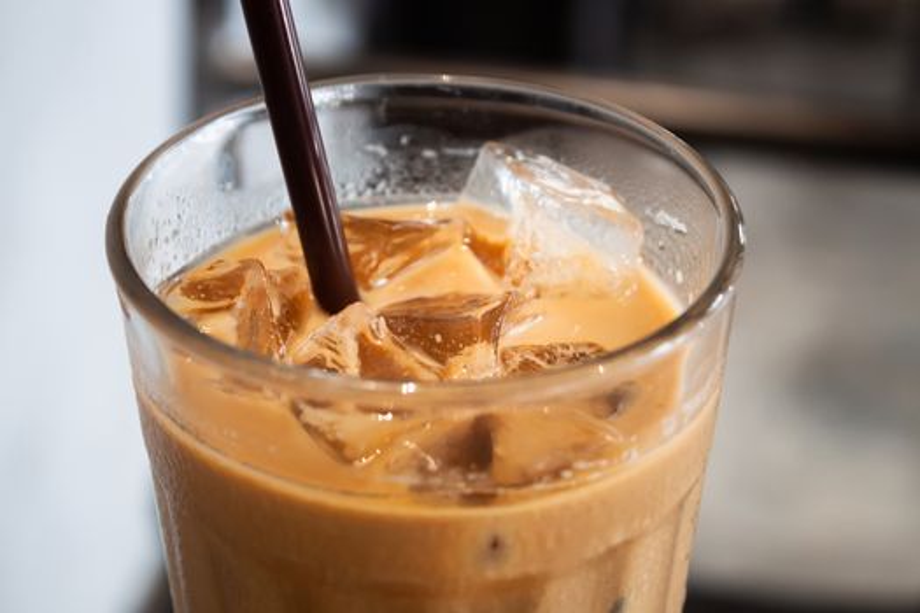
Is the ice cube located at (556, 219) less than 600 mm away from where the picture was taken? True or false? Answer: True
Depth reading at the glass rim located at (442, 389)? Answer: Approximately 240 mm
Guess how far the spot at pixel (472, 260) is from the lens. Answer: Approximately 307 mm
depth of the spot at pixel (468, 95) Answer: Approximately 309 mm
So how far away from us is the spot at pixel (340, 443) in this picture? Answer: Approximately 247 mm
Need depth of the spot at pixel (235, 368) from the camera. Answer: Approximately 244 mm
